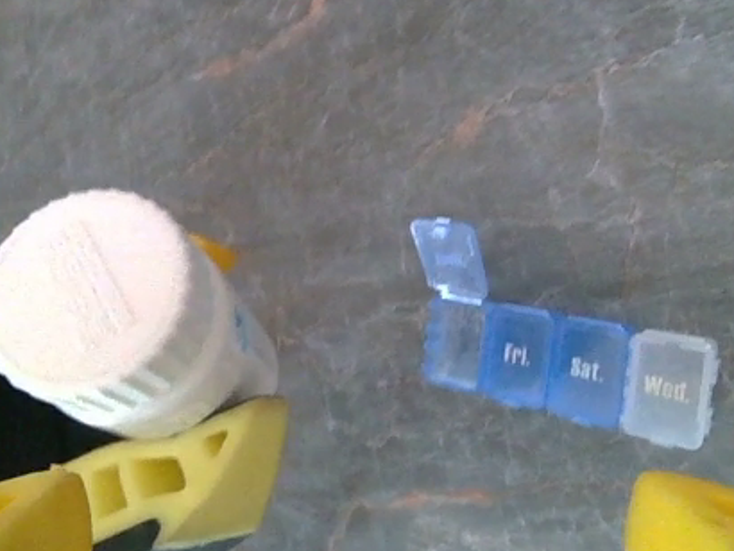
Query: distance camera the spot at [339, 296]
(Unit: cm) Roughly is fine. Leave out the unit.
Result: 36
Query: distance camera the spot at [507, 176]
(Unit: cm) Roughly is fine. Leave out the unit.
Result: 31
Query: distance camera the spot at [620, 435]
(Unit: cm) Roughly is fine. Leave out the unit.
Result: 29
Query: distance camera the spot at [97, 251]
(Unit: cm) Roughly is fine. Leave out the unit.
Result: 13
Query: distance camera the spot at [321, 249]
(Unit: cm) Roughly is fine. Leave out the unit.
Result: 37
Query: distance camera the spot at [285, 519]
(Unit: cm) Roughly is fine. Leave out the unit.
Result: 38
